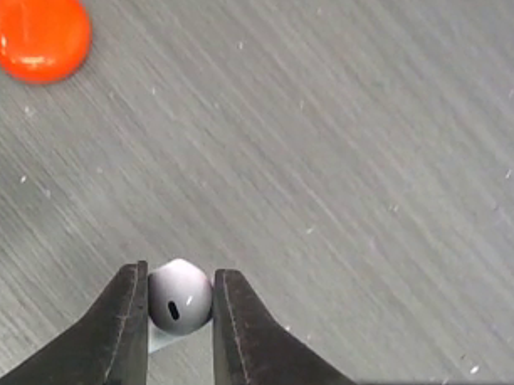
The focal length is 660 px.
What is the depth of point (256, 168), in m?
0.34
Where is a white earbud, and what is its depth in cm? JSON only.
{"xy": [178, 288], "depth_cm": 14.0}
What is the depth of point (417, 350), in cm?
33.7
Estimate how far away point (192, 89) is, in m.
0.34
